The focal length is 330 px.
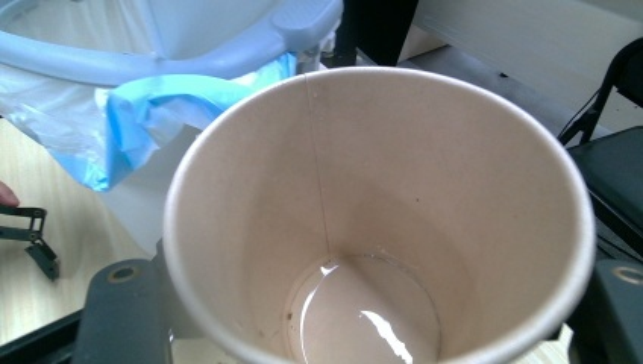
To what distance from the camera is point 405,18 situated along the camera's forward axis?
1.32 m

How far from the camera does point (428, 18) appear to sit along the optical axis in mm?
1686

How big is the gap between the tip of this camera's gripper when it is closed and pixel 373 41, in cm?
159.2

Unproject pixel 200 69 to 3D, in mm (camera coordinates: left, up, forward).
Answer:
(53, 50, 145)

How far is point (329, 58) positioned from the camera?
1790 mm

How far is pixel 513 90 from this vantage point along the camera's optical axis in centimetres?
182.7

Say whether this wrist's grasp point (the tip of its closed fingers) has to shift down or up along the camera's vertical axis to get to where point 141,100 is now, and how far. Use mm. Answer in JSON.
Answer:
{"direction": "up", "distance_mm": 37}

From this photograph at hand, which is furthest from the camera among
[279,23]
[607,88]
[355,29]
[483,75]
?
[483,75]

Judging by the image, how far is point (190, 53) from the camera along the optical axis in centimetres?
31.9

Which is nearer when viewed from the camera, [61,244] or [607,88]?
[61,244]

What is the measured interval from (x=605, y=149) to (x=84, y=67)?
3.692 ft

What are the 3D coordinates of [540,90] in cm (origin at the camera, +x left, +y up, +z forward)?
(-93.8, 39.0, 139.7)

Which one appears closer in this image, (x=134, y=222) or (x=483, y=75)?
(x=134, y=222)

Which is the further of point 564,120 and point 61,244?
point 564,120

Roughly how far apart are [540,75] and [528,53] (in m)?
0.10

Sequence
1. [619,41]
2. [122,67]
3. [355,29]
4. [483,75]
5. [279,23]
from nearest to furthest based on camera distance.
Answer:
[122,67]
[279,23]
[619,41]
[355,29]
[483,75]

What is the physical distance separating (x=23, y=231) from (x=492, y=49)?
1712 millimetres

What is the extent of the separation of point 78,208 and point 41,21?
0.25 metres

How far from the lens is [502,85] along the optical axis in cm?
185.4

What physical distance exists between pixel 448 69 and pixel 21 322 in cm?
208.6

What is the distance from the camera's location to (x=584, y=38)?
1186 millimetres

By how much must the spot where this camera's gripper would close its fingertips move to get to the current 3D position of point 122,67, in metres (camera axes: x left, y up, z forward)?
(0.096, 0.057, 0.031)

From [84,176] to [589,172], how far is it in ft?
3.34

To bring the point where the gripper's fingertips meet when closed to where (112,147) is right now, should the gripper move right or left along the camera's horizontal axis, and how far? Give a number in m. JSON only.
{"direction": "left", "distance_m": 0.099}

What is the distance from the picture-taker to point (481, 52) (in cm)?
153.5

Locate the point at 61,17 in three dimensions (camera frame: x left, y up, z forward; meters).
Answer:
(0.183, 0.116, 0.231)

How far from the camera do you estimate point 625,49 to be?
2.120 feet
